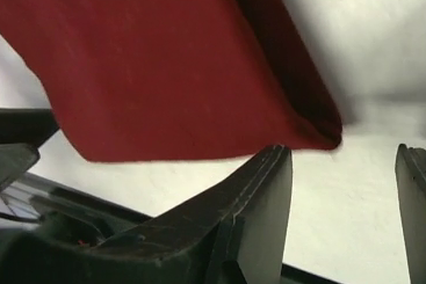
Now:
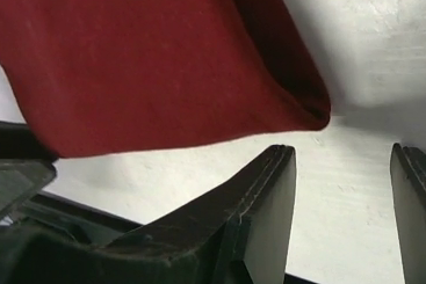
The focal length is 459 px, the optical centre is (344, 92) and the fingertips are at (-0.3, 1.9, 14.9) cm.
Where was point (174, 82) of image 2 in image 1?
[205, 106]
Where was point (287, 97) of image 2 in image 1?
[304, 122]
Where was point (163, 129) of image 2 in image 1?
[194, 143]
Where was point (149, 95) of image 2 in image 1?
[183, 114]
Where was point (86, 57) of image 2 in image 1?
[123, 79]
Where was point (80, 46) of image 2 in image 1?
[118, 70]
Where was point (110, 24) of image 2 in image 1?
[150, 52]
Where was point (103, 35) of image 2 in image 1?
[140, 62]
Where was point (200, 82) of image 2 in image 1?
[230, 106]
